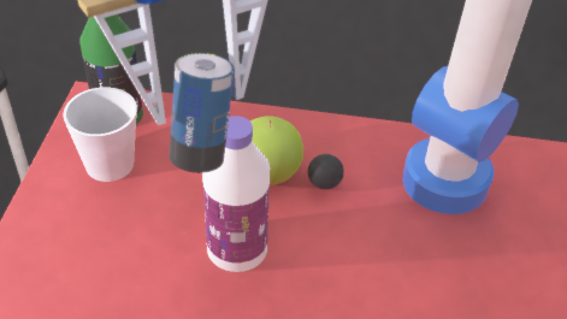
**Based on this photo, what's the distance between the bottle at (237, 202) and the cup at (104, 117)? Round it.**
Roughly 25cm

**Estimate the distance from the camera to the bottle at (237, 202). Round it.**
Roughly 70cm

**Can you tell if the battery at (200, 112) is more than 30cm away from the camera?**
Yes

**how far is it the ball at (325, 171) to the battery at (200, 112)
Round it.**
Roughly 42cm

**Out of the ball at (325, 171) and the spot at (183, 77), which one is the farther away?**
The ball at (325, 171)

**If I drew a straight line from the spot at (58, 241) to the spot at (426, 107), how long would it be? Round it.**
Roughly 40cm

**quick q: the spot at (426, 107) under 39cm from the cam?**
No

